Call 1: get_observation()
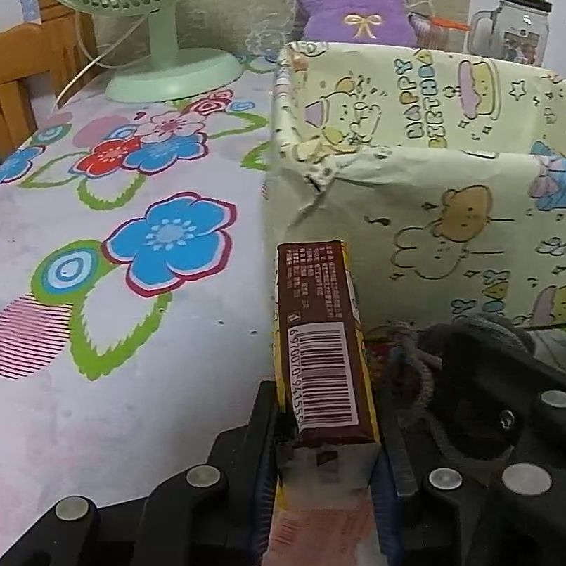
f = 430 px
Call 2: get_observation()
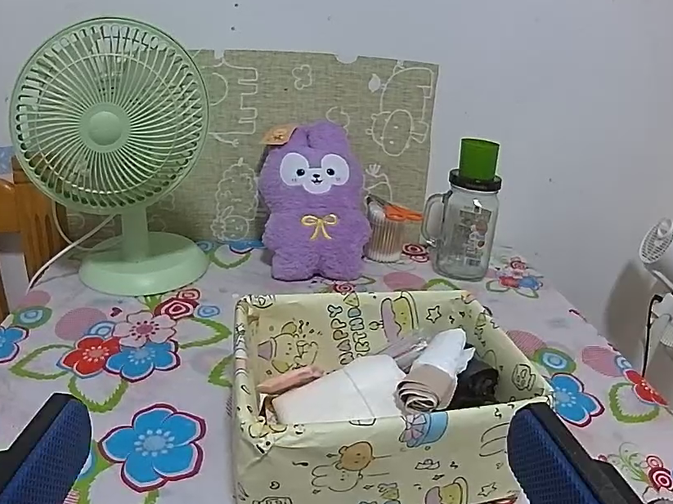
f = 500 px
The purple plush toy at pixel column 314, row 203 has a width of thirteen centimetres.
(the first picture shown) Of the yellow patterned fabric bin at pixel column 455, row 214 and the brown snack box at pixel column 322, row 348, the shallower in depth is the brown snack box.
